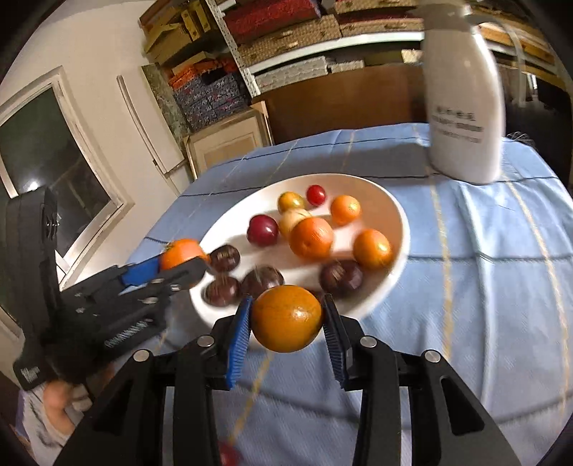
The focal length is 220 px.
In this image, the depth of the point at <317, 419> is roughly 13 centimetres.
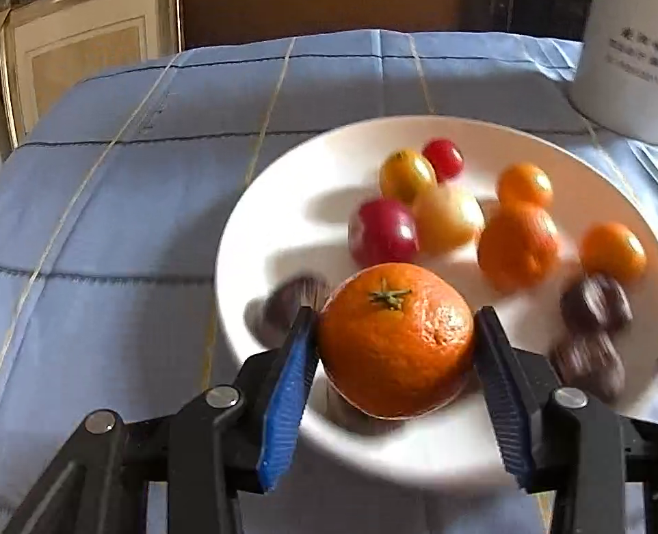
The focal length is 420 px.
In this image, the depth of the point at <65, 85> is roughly 96 centimetres.
